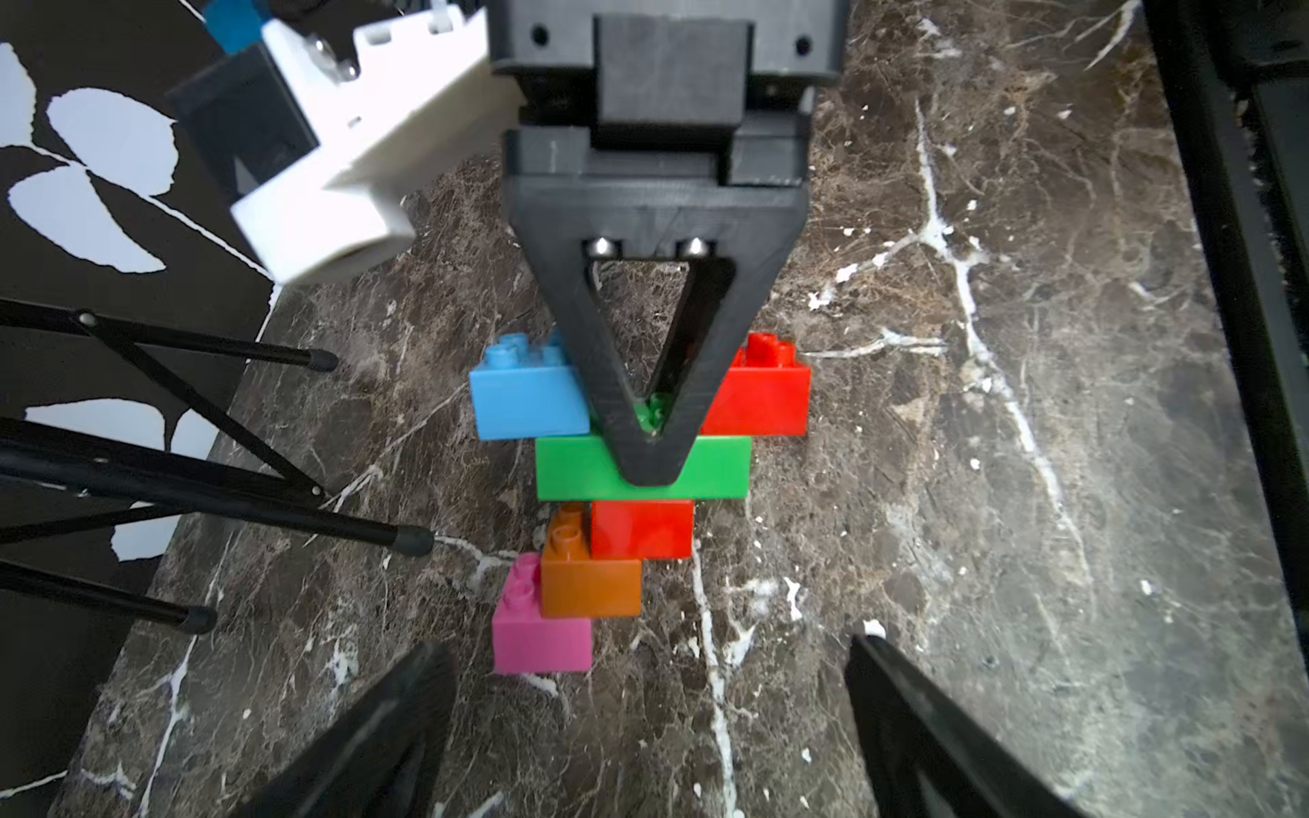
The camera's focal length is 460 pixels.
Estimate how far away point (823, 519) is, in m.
0.239
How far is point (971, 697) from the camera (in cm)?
19.6
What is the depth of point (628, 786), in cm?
22.7
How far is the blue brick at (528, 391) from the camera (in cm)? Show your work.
Actual size ≈ 3.1 cm
Opposite edges: (525, 335), (532, 437)
Size in the image = √((532 − 525)² + (437 − 335)²) = 102 px
Depth = focal length × actual size / size in the image = 460 × 3.1 / 102 = 14.0 cm
